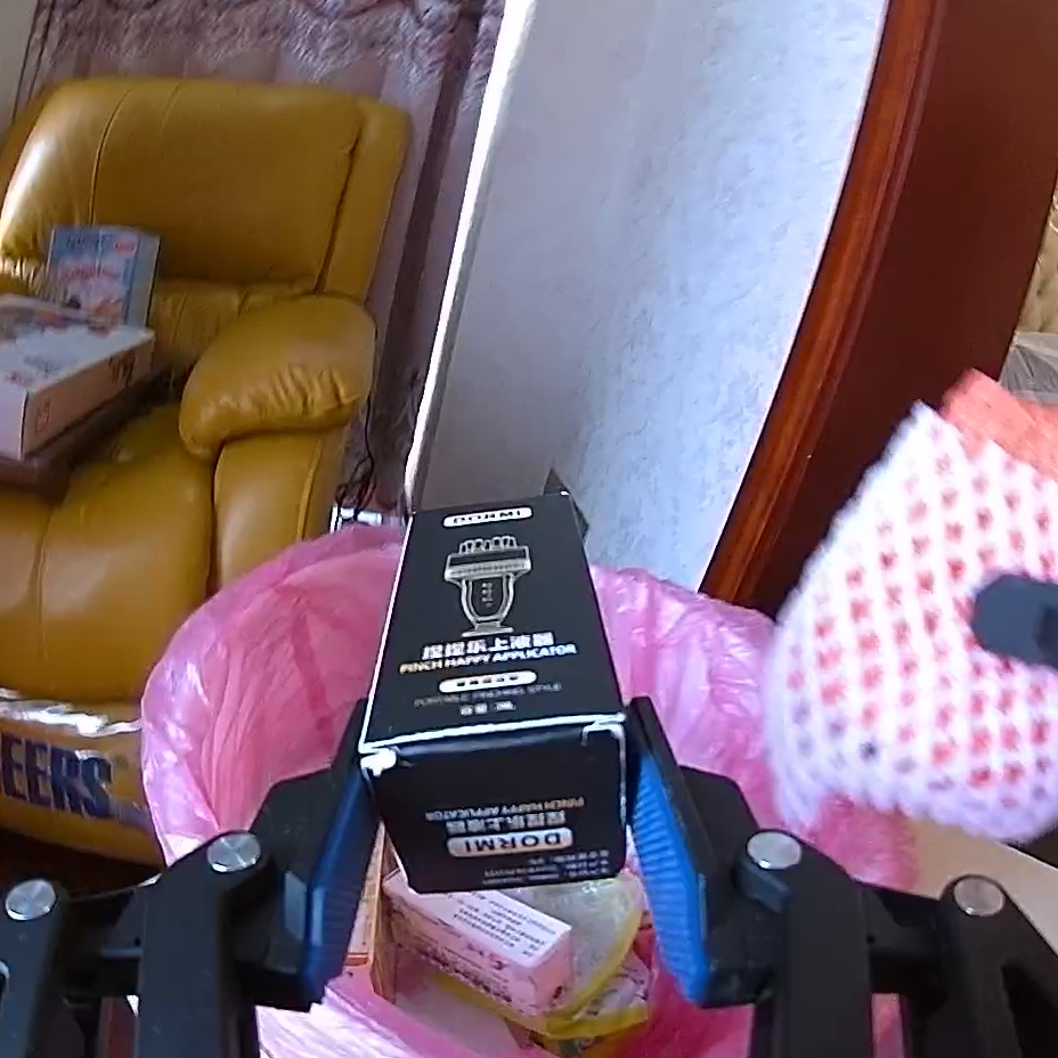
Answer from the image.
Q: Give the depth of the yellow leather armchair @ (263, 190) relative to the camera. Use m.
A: 1.085 m
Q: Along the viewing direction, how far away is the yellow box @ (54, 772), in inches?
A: 26.2 in
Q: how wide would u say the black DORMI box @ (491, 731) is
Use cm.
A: 3.7 cm
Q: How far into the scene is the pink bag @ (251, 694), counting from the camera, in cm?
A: 21.7 cm
